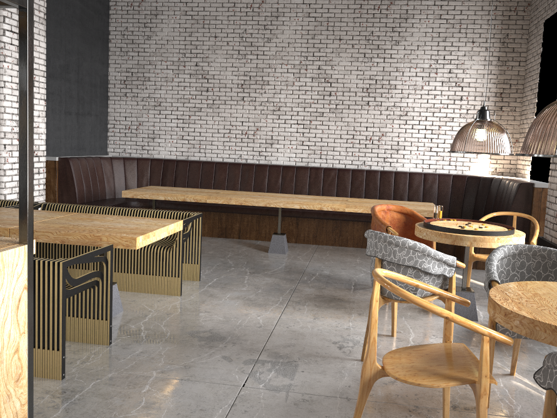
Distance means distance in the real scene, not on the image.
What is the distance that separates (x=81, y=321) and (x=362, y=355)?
200 cm

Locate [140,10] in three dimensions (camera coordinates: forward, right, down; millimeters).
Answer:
(9352, -2322, -3354)

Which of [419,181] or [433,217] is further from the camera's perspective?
[419,181]

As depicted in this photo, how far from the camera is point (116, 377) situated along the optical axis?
135 inches

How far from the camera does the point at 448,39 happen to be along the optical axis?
8597 millimetres

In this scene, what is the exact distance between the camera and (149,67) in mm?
9425

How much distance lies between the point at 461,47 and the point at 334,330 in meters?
5.89

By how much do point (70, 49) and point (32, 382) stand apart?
7.11m

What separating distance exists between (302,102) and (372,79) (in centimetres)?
118

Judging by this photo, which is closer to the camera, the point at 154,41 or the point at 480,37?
the point at 480,37

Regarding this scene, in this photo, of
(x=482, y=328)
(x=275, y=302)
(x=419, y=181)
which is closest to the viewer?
(x=482, y=328)

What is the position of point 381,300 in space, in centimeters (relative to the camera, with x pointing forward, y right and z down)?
(387, 72, 64)

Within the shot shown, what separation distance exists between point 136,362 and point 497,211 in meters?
5.53

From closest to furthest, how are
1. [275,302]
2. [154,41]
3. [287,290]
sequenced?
[275,302], [287,290], [154,41]

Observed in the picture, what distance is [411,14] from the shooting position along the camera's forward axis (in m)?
8.65

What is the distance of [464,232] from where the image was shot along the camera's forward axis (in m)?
4.57

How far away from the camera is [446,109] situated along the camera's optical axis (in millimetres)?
8713

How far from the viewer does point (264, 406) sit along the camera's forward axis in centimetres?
315

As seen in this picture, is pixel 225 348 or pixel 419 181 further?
pixel 419 181

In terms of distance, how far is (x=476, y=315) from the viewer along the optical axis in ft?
16.0

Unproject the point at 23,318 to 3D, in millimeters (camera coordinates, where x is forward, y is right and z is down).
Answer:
(2184, -995, 426)

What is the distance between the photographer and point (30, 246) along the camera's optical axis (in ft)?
7.19

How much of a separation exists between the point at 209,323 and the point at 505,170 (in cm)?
606
